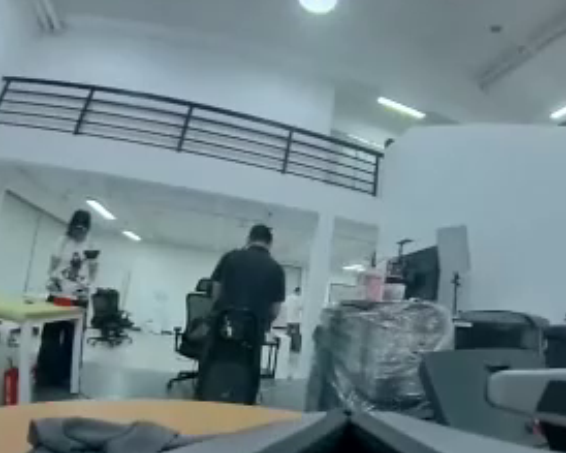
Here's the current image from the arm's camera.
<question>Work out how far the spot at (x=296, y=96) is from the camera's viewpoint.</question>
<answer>~4.98 m.</answer>
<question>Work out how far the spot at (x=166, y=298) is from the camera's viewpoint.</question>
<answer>~7.13 m.</answer>
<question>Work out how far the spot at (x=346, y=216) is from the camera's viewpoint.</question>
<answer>~4.44 m.</answer>
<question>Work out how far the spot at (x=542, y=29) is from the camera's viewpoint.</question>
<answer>~3.82 m.</answer>
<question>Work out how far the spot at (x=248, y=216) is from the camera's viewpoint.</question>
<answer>~4.92 m.</answer>
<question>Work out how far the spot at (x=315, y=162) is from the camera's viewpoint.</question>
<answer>~4.74 m.</answer>
